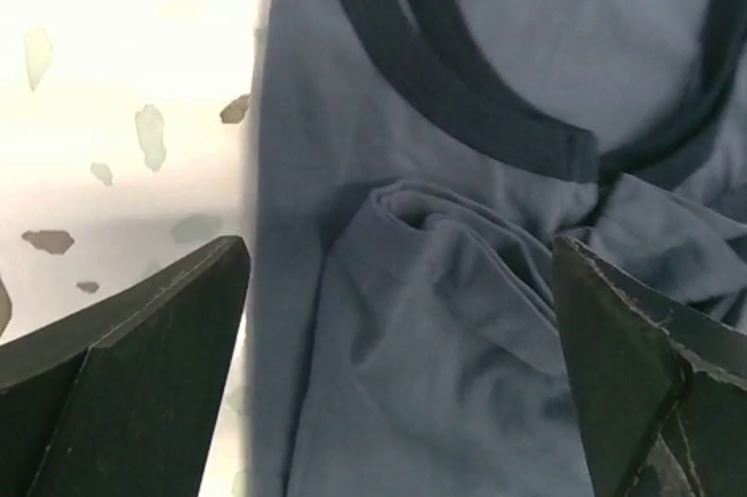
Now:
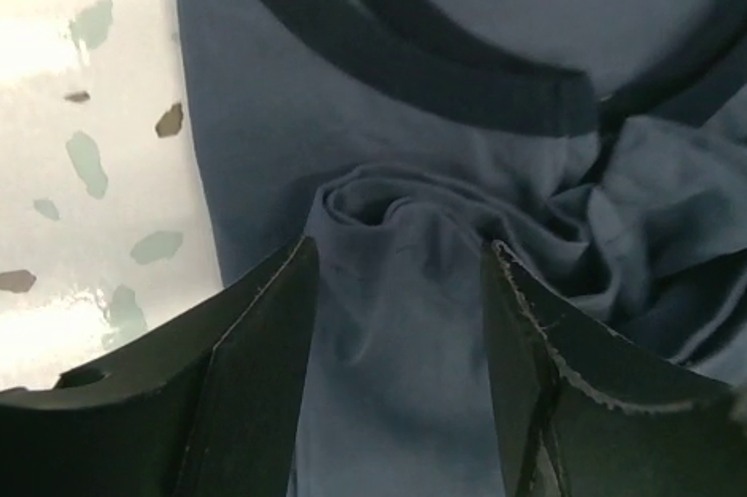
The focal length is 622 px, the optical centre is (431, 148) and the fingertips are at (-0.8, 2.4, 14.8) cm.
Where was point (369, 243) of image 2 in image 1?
[411, 248]
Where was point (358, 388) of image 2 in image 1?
[366, 393]
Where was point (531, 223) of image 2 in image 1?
[546, 250]
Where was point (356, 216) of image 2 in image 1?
[404, 220]
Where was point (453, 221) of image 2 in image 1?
[478, 240]
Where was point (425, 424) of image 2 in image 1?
[415, 438]
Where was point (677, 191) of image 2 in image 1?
[661, 241]
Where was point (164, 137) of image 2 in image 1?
[226, 124]
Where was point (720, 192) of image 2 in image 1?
[698, 246]
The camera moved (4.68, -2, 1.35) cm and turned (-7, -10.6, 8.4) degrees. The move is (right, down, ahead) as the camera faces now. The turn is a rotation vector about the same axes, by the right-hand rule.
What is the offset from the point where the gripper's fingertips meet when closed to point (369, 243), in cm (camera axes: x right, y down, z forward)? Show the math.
Same point in image 1: (411, 248)
Lens distortion: small
Without the rotation = (411, 248) rotated by (7, 10.6, -8.4) degrees = (535, 165)
Parallax in x = 535 - 369 = 166 px
Pixels from centre = 535 - 431 = 104 px
Depth = (focal length * move right - pixels from centre * move ahead) / parallax = (622 * 4.68 - 104 * 1.35) / 166 = (2910.96 - 140.4) / 166 = 2770.56 / 166 = 16.7 cm
Right of the camera = (x - centre x) * depth / focal length = (369 - 431) * 16.7 / 622 = -1.7 cm
Down from the camera = (y - centre y) * depth / focal length = (243 - 148) * 16.7 / 622 = 2.6 cm
Offset = (right, down, depth) - fingertips = (-1.7, 2.6, 16.7) - (-0.8, 2.4, 14.8) = (-0.9, 0.2, 1.9) cm
Between the fingers? maybe
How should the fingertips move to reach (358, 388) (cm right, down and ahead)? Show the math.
Same point in image 1: (366, 393)
Lens distortion: small
Without the rotation = (366, 393) rotated by (7, 10.6, -8.4) degrees = (511, 308)
Parallax in x = 511 - 358 = 153 px
Pixels from centre = 511 - 431 = 80 px
Depth = (focal length * move right - pixels from centre * move ahead) / parallax = (622 * 4.68 - 80 * 1.35) / 153 = (2910.96 - 108) / 153 = 2802.96 / 153 = 18.3 cm
Right of the camera = (x - centre x) * depth / focal length = (358 - 431) * 18.3 / 622 = -2.1 cm
Down from the camera = (y - centre y) * depth / focal length = (388 - 148) * 18.3 / 622 = 7.1 cm
Offset = (right, down, depth) - fingertips = (-2.1, 7.1, 18.3) - (-0.8, 2.4, 14.8) = (-1.3, 4.7, 3.5) cm
Between the fingers? no
